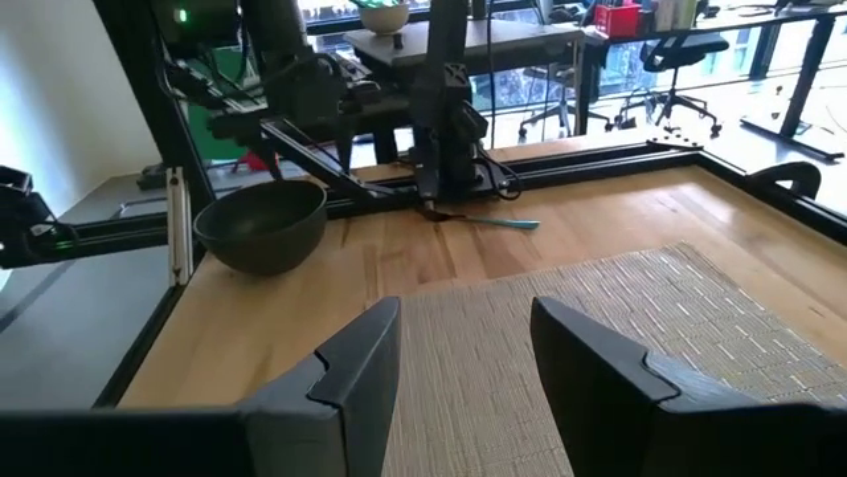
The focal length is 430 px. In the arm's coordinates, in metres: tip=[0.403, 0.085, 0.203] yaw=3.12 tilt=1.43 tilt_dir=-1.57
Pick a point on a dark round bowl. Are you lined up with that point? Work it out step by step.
Dark round bowl: pixel (266, 247)
Spot straight below the gripper: below the image
Gap right in the image ~ -0.212 m
Gap up in the image ~ 0.312 m
Image right, in the arm's axes = (cos(yaw), sin(yaw)) = (cos(3.12), sin(3.12)) = (-1.000, 0.022)
Image up, in the arm's axes = (-sin(yaw), cos(yaw)) = (-0.022, -1.000)
Move = gap right * image right + gap up * image up = -0.212 * (-1.000, 0.022) + 0.312 * (-0.022, -1.000) = (0.205, -0.317) m
New position = tip + move = (0.403, 0.085) + (0.205, -0.317) = (0.608, -0.232) m
Distance to move = sqrt(0.205**2 + (-0.317)**2) = 0.378 m
Lined up (within 0.02 m)? 0.378 >= 0.02, so no
